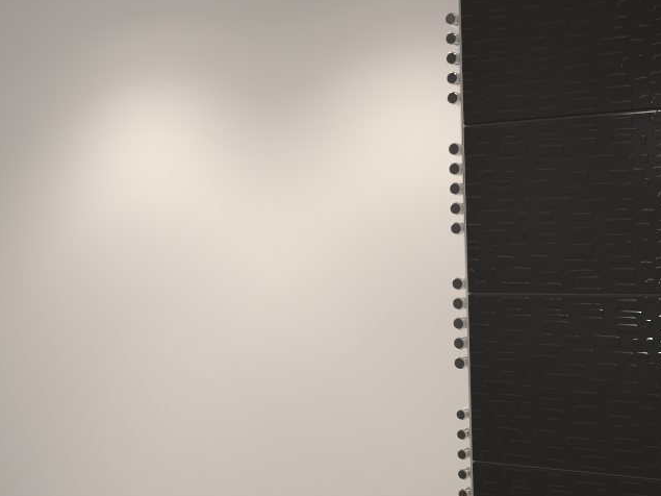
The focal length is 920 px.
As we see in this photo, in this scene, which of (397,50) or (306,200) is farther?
(306,200)

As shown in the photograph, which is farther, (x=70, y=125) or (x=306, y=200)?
(x=70, y=125)

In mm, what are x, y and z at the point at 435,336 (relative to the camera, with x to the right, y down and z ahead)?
(329, 274, 2872)

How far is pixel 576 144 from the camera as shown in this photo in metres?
1.43

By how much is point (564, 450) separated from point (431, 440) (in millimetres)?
1465

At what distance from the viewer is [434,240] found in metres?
2.87

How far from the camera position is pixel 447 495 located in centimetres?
286

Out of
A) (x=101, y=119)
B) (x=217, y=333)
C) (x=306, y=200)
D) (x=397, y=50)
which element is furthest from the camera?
(x=101, y=119)

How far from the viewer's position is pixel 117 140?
3.54m

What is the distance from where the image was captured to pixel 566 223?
144cm

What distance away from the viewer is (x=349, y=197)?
3.02 metres

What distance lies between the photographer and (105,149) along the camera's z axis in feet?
11.7

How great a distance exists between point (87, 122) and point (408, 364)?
162 centimetres

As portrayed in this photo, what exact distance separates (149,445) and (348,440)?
2.84 feet

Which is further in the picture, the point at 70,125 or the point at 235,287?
the point at 70,125

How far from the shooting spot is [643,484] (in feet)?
4.56

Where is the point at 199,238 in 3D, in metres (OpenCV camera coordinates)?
(-0.47, -0.04, 3.35)

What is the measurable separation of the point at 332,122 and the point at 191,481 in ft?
4.61

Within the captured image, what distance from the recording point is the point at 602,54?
55.3 inches

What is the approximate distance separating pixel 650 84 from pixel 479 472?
682 mm

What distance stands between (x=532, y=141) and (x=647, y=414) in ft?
1.51

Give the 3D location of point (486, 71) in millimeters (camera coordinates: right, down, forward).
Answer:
(257, -291, 1505)

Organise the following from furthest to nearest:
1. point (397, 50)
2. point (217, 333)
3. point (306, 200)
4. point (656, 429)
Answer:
point (217, 333) > point (306, 200) > point (397, 50) > point (656, 429)
